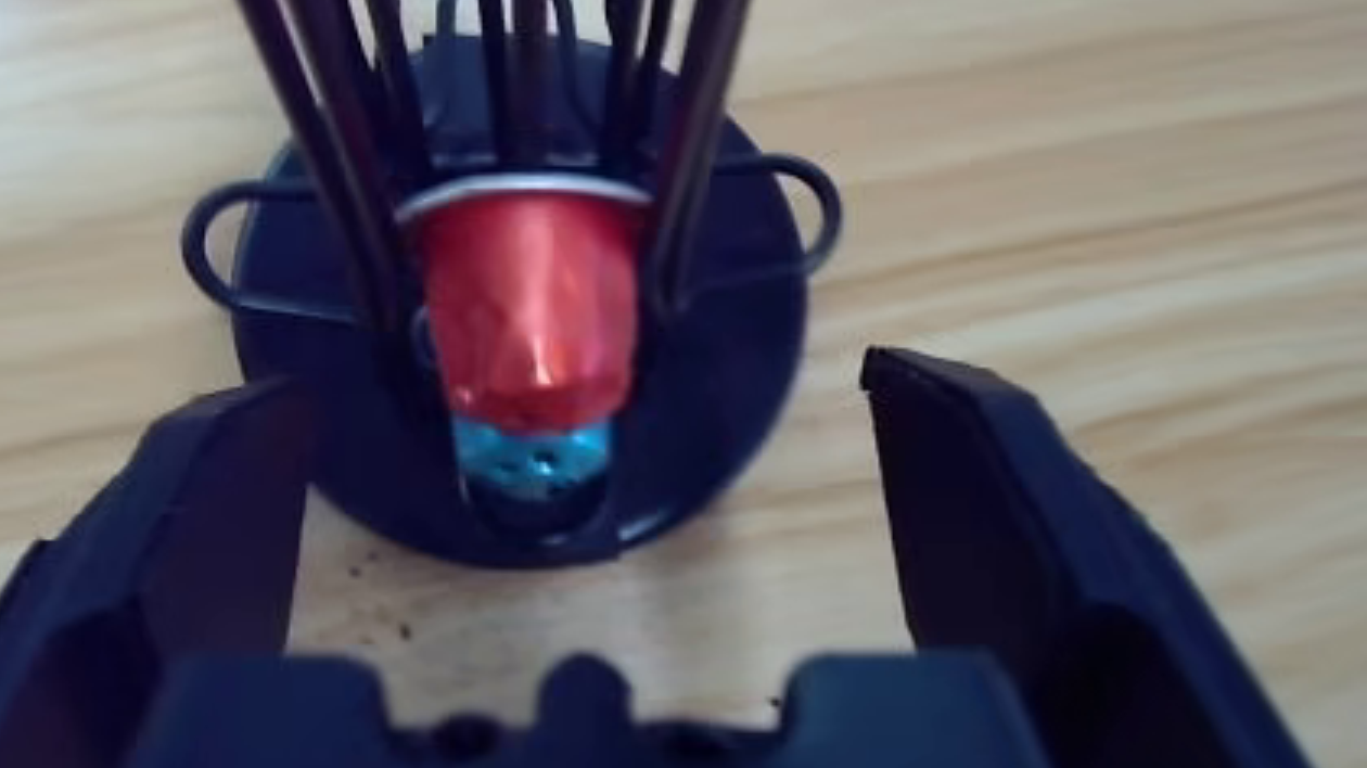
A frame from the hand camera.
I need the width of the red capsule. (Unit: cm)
Maybe 2.7 cm.

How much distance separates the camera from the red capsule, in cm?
It's 11.8 cm away.

